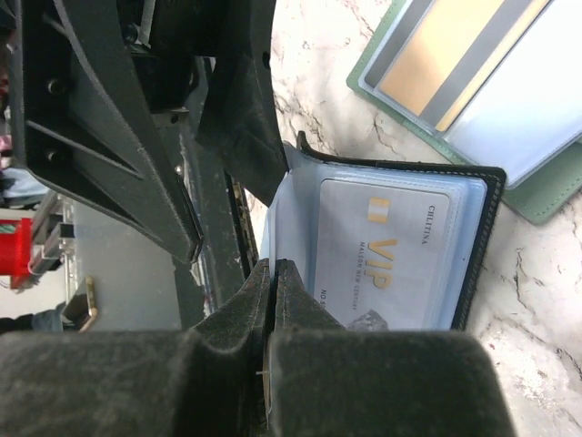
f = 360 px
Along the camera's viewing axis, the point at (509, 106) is 180 millimeters out.
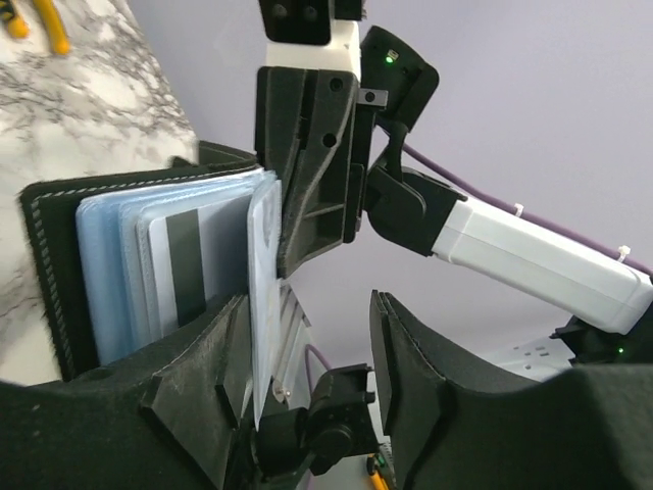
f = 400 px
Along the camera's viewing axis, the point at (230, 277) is 149 millimeters out.
